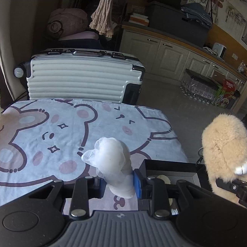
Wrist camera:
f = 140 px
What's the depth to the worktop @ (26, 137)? Approximately 37.8 cm.
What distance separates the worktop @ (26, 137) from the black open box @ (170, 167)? Approximately 44.8 cm.
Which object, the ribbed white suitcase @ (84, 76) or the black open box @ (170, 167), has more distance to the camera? The ribbed white suitcase.
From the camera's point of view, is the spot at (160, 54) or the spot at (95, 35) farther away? The spot at (160, 54).
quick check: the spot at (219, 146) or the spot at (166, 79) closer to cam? The spot at (219, 146).
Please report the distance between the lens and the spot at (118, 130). Approximately 48.5 cm.
